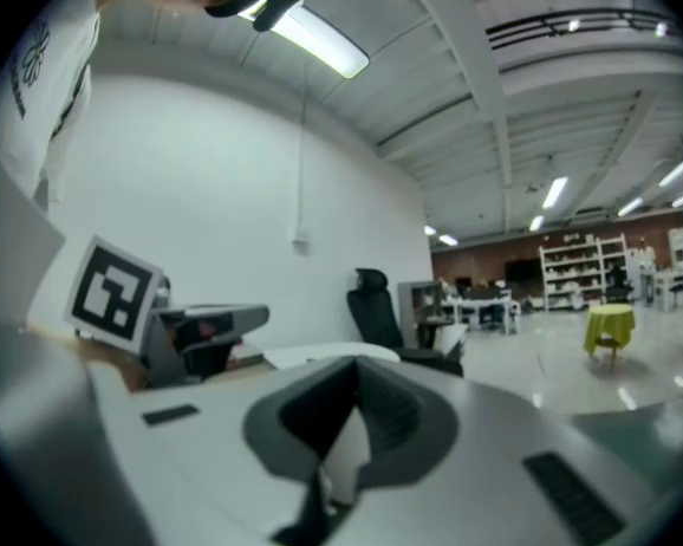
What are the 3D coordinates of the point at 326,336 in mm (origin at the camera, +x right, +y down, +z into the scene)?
(-95, 394, 1077)

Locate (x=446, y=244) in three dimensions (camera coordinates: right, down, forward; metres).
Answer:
(2.685, -0.745, 4.098)

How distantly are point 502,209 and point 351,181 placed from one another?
385.5 cm

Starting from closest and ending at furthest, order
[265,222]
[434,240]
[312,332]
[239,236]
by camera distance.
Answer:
[239,236] < [265,222] < [312,332] < [434,240]

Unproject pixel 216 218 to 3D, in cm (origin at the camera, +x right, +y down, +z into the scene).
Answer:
(-59.1, -25.4, 73.4)

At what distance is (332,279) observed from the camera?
1.16m

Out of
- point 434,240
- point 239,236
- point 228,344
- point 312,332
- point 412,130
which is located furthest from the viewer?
point 434,240

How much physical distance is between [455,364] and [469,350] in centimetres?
192.6

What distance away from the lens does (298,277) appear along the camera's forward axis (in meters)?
1.00

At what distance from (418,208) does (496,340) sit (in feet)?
8.88

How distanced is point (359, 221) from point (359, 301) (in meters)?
0.67

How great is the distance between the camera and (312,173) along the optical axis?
1.12m

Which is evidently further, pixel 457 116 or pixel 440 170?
pixel 440 170

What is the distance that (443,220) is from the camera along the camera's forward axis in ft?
11.33

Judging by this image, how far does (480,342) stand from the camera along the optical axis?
2.53 metres

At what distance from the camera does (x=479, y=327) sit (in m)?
3.33

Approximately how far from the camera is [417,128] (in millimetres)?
1377

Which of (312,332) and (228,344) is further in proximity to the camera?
(312,332)

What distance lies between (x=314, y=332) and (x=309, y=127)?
146.8 centimetres

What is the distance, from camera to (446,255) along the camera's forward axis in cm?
426.4

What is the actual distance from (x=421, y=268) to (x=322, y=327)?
1548mm

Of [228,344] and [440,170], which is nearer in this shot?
[228,344]

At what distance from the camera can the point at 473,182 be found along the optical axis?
2.23 metres
